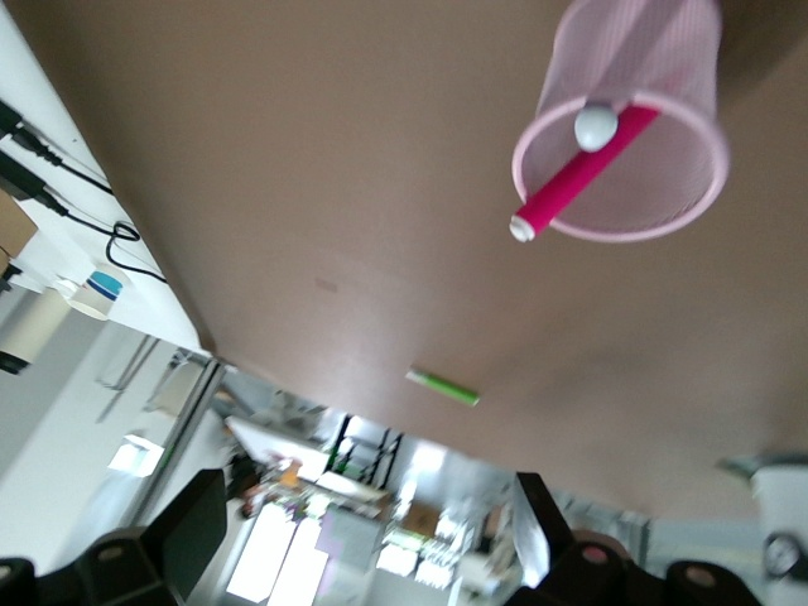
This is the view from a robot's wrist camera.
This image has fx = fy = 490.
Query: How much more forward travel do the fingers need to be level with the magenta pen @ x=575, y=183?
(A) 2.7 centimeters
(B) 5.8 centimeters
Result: B
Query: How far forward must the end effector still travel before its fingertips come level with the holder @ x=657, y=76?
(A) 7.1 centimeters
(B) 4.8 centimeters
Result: B
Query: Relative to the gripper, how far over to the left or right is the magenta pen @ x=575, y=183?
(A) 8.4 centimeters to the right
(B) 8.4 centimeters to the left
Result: A
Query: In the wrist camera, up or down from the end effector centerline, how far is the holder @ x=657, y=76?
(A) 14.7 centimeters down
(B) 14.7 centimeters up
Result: B
